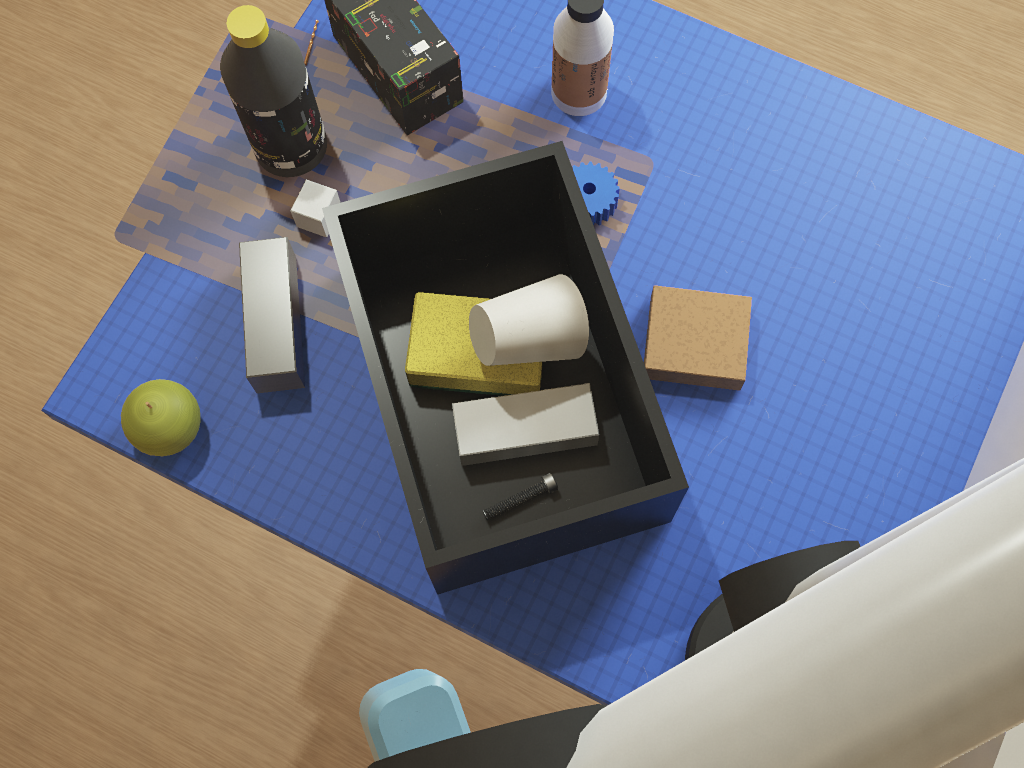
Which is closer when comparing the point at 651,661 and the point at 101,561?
the point at 651,661

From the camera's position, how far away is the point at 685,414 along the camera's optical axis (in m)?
1.038

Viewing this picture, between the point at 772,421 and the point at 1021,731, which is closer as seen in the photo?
the point at 1021,731

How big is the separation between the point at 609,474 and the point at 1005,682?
622 mm

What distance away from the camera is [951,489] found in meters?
1.014

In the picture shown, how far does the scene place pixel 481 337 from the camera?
0.969m

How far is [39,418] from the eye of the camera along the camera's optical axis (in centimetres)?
194.8

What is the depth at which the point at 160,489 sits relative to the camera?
1.908 m

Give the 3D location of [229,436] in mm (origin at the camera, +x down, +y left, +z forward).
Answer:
(44, 239, 1037)

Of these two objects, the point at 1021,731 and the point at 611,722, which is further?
the point at 1021,731

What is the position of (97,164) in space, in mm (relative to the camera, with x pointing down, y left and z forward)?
(-374, 707, 2092)

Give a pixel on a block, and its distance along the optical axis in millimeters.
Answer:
[525,424], 1000 millimeters

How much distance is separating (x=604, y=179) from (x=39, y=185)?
4.400 ft

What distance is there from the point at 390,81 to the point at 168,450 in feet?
1.202

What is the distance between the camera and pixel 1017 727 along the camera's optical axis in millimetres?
654

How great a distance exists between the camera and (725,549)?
1001mm

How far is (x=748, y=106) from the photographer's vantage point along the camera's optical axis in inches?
44.59

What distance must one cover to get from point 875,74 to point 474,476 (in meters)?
1.432
